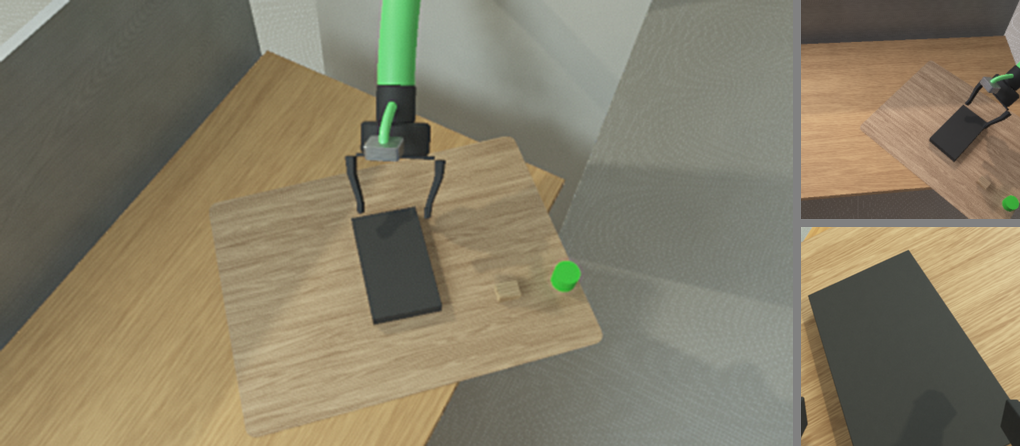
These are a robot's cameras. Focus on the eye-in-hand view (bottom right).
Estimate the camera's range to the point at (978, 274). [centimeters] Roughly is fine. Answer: 25 cm or so.
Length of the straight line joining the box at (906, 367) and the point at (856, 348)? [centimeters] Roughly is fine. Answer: Around 5 cm, point to point.
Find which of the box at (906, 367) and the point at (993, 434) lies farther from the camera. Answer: Looks like the box at (906, 367).
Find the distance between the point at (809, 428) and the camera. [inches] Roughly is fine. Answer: I'd say 8 in.
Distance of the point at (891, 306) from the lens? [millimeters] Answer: The camera is 216 mm from the point at (891, 306).
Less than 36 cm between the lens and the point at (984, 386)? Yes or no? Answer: yes
